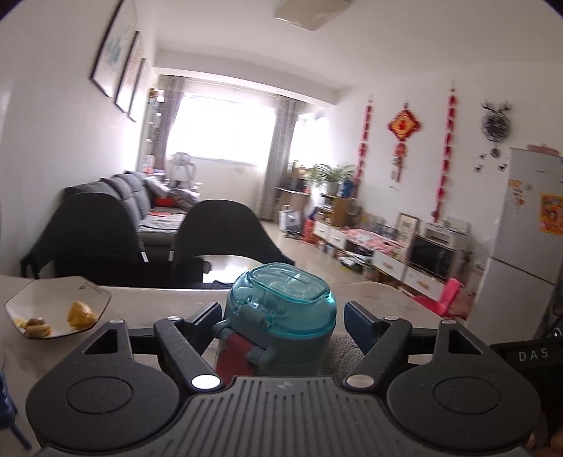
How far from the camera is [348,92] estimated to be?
135.32 inches

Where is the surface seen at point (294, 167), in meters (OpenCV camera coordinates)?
(0.138, -1.384, 4.794)

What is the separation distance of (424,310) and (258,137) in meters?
4.565

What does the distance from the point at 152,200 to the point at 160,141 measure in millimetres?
1503

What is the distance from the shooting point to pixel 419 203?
2.436m

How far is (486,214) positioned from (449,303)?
87.2 centimetres

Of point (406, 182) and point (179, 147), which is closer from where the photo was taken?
point (406, 182)

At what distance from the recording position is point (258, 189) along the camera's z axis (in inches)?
191.68

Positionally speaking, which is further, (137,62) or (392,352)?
(137,62)

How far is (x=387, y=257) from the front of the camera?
2.496 metres

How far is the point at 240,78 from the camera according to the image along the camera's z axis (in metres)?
3.215

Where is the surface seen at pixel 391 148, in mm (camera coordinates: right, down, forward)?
(1218, -1091, 2780)

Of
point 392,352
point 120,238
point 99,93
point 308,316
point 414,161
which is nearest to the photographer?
point 392,352

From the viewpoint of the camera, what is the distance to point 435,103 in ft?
7.058

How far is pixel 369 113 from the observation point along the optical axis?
3065 mm

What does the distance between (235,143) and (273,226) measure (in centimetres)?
164.5

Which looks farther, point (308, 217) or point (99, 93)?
point (308, 217)

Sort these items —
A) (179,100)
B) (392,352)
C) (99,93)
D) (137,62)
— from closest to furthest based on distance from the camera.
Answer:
1. (392,352)
2. (99,93)
3. (137,62)
4. (179,100)

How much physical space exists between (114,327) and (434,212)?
2.671m

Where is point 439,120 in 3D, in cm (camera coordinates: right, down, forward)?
(155.0, -122.8, 214.5)

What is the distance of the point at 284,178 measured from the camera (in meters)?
4.843

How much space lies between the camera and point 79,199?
83.2 cm

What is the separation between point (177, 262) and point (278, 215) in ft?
12.299
